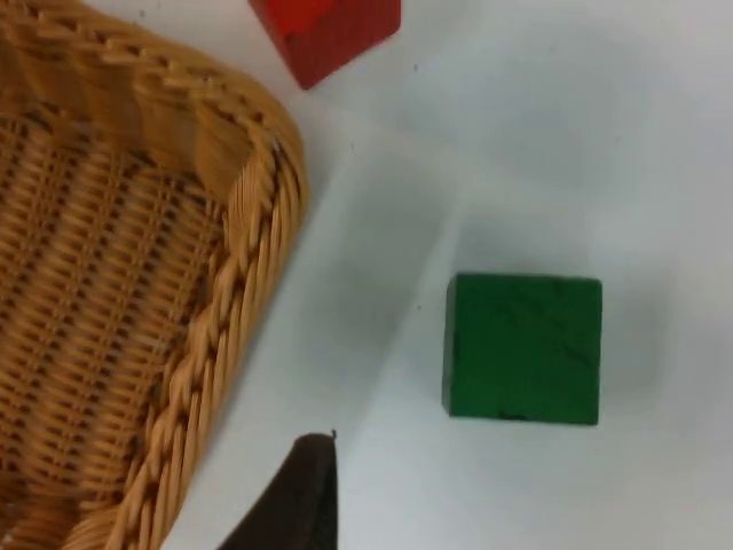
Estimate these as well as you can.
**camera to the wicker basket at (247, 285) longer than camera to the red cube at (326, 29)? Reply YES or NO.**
NO

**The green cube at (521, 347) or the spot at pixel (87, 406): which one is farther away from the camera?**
Looks like the spot at pixel (87, 406).

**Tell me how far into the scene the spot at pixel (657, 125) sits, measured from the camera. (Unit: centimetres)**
Roughly 28.7 centimetres.

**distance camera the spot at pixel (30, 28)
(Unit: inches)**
9.2 inches.

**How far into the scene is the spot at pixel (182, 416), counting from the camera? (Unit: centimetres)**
The depth is 22.2 centimetres.

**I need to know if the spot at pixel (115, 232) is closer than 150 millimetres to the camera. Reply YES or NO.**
NO

